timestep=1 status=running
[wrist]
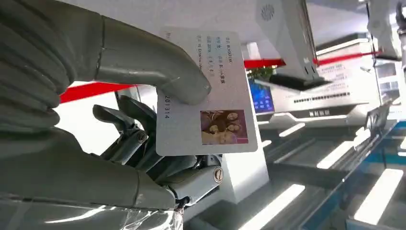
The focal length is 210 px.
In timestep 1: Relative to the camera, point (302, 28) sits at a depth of 1.21 m.
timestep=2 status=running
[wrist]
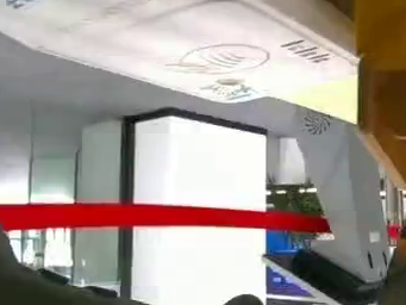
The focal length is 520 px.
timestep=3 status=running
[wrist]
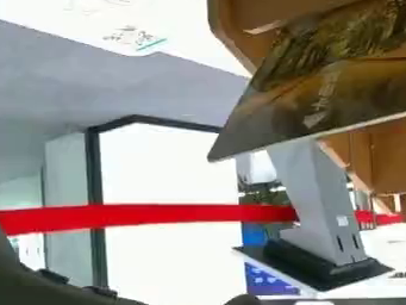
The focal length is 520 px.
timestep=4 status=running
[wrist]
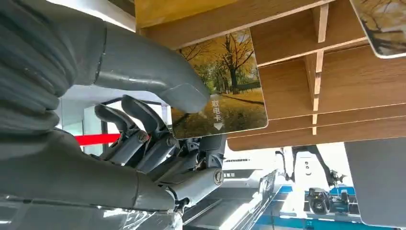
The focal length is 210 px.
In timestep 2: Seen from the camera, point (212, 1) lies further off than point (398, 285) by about 0.05 m.
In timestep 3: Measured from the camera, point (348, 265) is 1.39 m away.
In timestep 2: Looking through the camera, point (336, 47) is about 0.17 m away.
